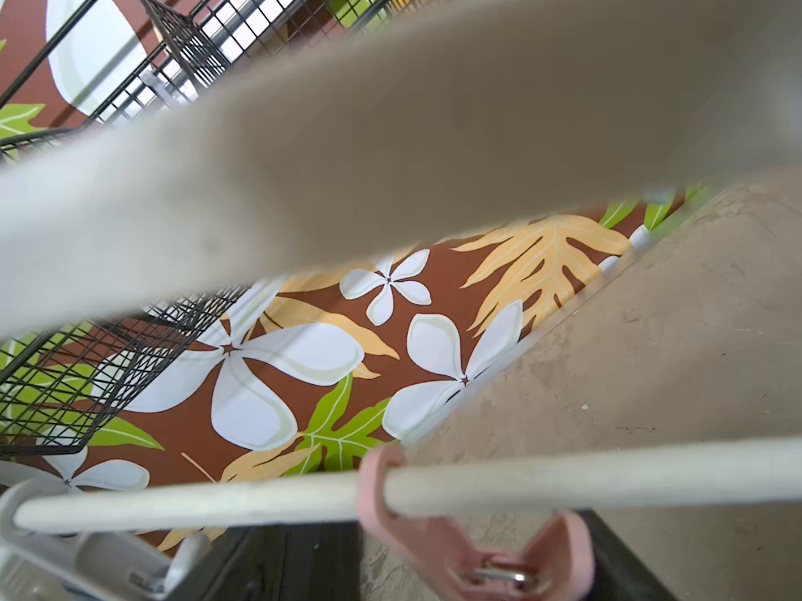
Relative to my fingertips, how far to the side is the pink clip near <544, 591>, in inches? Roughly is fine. right by 1
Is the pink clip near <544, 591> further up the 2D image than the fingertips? no
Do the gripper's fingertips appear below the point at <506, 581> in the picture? no
